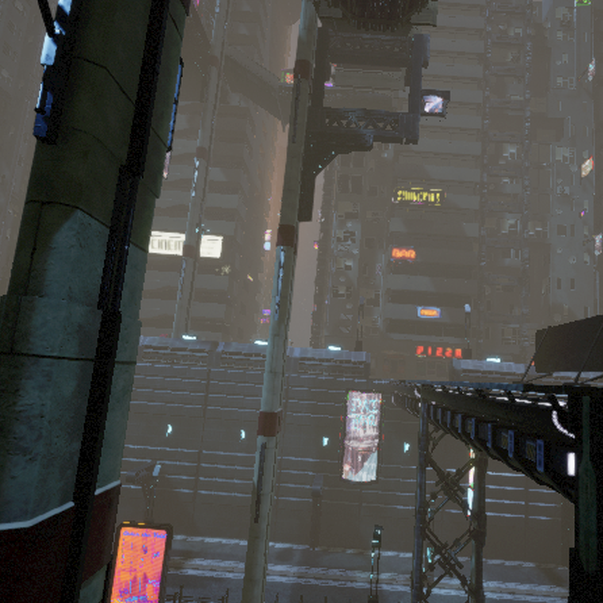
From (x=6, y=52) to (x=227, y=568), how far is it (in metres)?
60.9

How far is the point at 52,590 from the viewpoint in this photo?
17.4 ft

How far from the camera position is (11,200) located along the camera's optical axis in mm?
54790

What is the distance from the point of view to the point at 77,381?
5.58 m

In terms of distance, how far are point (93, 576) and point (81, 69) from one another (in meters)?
6.63

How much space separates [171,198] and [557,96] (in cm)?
4534

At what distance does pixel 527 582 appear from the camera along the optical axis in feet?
84.6

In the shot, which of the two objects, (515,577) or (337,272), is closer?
(515,577)

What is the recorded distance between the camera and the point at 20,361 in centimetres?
504

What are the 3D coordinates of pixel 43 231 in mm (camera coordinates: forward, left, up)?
(5348, 2922, 793)

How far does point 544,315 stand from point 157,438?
40.4 metres

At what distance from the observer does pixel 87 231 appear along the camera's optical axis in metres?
5.67

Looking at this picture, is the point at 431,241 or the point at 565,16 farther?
the point at 565,16

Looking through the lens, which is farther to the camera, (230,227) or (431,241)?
(230,227)

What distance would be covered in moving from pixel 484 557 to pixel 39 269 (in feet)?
113

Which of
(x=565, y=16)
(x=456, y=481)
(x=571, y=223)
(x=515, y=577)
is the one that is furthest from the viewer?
(x=565, y=16)

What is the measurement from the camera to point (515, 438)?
27.3 ft

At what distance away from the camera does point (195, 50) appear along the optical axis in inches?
1672

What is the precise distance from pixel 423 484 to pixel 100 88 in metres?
17.9

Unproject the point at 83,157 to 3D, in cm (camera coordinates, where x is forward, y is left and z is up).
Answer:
(557, 259, 173)

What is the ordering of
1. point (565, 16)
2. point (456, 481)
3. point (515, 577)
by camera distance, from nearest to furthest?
point (456, 481) < point (515, 577) < point (565, 16)

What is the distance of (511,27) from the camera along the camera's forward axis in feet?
164

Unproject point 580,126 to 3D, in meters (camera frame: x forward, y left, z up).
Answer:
(46.83, -32.01, 20.02)
